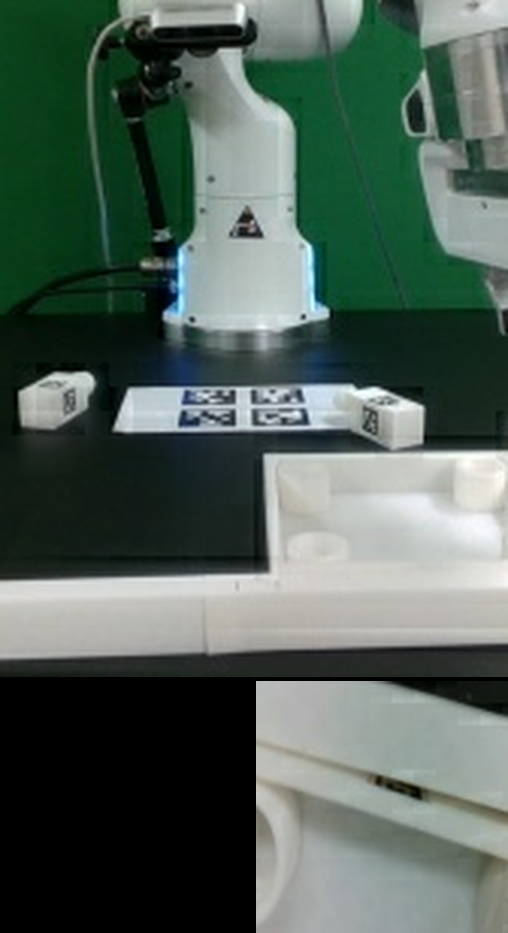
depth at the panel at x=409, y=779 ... 171 mm
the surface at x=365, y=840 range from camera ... 199 mm
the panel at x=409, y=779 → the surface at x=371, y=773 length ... 16 mm
